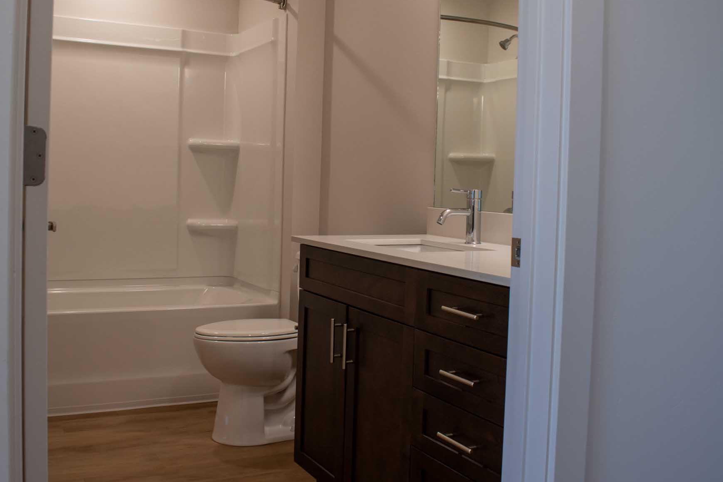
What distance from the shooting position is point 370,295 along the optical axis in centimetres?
211

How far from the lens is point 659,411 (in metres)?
1.45

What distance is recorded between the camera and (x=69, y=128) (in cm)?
403

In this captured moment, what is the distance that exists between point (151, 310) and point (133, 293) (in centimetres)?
70

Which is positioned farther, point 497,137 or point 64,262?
point 64,262

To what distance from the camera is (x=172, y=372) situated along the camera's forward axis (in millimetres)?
3550

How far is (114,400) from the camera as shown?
3.41 m

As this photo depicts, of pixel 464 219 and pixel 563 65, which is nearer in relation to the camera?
pixel 563 65

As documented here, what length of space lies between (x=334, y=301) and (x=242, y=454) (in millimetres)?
949

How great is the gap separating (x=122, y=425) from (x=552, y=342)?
2.44 m

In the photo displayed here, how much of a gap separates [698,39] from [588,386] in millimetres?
739

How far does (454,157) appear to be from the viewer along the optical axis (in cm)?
264

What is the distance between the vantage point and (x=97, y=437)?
304 centimetres

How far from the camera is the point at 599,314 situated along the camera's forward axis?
1349 mm

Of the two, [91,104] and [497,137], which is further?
[91,104]

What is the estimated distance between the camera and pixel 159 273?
4.31 meters

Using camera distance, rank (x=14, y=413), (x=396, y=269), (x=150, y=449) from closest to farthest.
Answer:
(x=14, y=413) → (x=396, y=269) → (x=150, y=449)

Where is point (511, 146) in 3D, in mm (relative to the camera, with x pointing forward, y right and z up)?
(2388, 503, 317)

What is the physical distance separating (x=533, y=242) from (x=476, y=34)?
139 cm

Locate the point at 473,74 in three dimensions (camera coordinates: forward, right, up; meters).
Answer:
(2.53, 0.40, 0.59)

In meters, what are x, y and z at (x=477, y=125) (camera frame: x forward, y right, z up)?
(2.53, 0.41, 0.41)

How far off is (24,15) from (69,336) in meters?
2.66

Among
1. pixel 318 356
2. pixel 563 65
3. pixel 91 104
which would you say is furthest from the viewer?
pixel 91 104
